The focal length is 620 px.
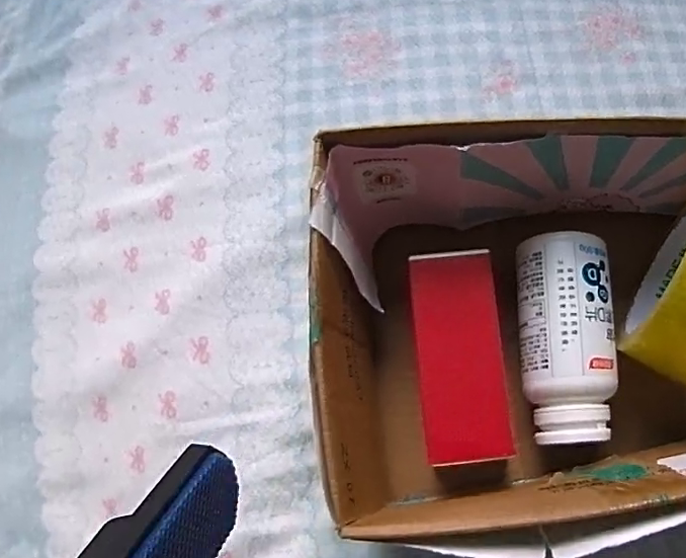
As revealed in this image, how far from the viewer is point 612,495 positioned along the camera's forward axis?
0.732 feet

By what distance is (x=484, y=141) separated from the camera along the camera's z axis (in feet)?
0.900

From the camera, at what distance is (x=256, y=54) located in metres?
0.410

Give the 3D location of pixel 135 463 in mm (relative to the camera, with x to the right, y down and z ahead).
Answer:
(-127, 105, 345)

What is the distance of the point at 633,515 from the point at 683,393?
115 mm

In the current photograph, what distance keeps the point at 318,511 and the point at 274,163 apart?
20.5 cm

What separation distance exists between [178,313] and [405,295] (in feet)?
0.444

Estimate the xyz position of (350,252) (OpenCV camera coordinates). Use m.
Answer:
(0.003, -0.012, 0.293)

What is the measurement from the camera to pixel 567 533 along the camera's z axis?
221 mm

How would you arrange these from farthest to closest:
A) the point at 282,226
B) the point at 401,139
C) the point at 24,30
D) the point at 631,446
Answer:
the point at 24,30
the point at 282,226
the point at 631,446
the point at 401,139

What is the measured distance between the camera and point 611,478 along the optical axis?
0.815ft

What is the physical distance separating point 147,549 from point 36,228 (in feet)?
1.203

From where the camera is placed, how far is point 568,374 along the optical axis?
279mm

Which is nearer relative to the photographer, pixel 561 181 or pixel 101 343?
pixel 561 181

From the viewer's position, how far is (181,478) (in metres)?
0.110

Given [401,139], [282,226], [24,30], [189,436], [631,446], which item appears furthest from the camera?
[24,30]

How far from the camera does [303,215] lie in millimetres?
370

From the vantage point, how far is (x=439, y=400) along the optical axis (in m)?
0.289

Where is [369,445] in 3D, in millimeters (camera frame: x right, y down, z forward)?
(11, 78, 290)

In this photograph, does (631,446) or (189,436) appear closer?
(631,446)

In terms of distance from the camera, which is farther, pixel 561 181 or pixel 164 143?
pixel 164 143

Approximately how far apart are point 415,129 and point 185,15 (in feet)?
0.844

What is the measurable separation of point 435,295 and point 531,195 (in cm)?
7.7
